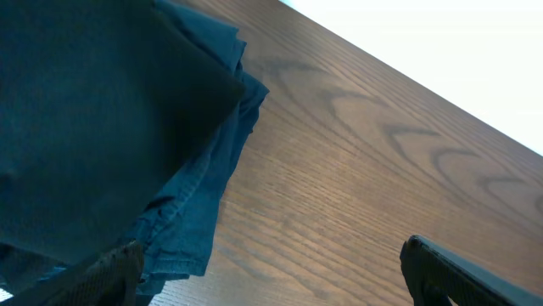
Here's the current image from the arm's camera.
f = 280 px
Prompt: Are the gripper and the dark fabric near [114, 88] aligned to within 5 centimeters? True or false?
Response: False.

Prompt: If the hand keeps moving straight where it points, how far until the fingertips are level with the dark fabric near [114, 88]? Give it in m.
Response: 0.110 meters.

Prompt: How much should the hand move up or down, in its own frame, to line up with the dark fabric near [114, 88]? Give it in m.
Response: 0.031 meters up.

